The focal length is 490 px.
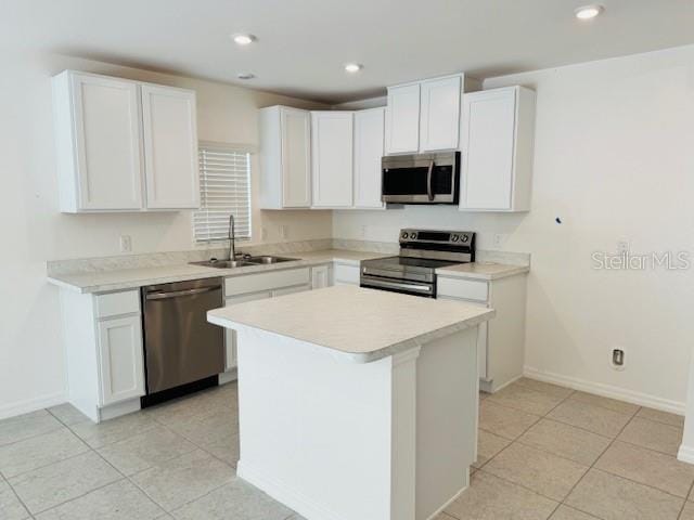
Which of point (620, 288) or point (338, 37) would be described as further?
point (620, 288)

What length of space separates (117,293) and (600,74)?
3.68 meters

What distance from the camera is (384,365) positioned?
1879 mm

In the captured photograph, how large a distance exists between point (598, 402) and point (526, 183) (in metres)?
1.72

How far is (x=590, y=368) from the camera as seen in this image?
3750mm

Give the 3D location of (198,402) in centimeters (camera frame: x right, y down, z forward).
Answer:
(-108, 104, 356)

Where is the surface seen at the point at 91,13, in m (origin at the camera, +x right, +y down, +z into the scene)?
(-1.36, -1.31, 2.59)

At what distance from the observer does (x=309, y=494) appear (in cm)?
225

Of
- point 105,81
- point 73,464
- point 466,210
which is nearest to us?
point 73,464

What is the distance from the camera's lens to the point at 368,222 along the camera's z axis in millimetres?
5102

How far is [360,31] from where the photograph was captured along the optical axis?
2.90 meters

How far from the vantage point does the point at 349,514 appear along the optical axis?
2.08m

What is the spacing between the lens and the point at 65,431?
10.2 feet

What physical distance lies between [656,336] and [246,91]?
386cm

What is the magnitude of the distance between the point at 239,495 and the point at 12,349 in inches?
80.6

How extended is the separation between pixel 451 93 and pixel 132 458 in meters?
3.38

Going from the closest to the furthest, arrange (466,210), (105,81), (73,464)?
(73,464) → (105,81) → (466,210)

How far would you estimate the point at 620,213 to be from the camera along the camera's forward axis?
138 inches

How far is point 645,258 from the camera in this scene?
135 inches

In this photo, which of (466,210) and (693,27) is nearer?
(693,27)

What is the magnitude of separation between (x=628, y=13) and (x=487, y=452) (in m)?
2.54

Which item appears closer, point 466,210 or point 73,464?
point 73,464

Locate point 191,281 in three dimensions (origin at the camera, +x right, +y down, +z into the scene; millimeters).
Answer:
(-1119, 152, 3516)
